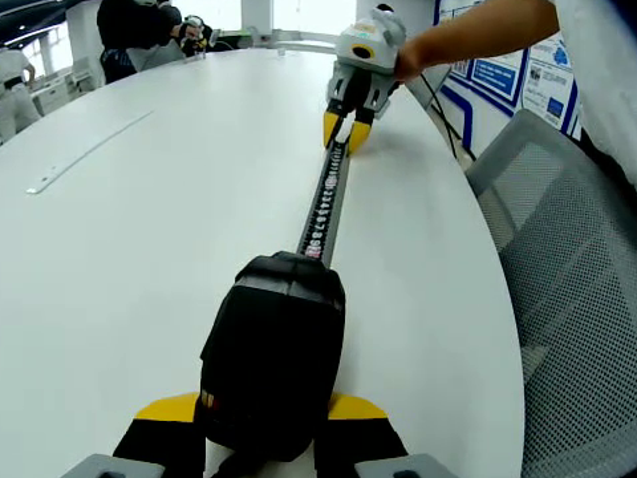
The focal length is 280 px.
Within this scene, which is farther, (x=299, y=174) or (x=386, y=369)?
(x=299, y=174)

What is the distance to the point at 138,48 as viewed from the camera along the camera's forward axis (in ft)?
3.063

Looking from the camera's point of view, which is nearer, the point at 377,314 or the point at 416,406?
the point at 416,406

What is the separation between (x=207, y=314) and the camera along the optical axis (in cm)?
17.7

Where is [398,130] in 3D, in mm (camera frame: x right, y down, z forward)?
(160, -209, 501)

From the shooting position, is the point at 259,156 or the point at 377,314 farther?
the point at 259,156

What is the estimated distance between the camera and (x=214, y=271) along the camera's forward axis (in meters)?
0.204

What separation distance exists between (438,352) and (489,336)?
2.31 inches

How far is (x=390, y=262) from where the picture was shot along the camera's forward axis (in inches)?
9.38

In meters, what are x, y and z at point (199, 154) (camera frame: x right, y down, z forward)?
(-0.152, -0.115, 0.336)

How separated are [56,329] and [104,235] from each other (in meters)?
0.107

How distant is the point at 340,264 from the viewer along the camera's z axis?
0.226 metres

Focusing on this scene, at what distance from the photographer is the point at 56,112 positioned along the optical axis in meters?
0.596

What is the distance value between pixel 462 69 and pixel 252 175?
3.375 meters

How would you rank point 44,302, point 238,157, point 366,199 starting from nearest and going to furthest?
1. point 44,302
2. point 366,199
3. point 238,157

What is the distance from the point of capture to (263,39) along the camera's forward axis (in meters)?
3.893

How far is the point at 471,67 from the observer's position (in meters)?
2.315

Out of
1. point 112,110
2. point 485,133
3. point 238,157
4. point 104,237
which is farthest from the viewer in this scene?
point 485,133

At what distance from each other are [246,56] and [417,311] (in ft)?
4.926

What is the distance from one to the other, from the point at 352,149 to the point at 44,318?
39.3 centimetres

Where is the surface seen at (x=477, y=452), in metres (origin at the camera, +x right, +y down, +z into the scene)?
(0.118, 0.137, 0.127)

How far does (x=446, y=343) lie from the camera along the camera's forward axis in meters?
0.189

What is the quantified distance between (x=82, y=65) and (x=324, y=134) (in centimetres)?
528.7
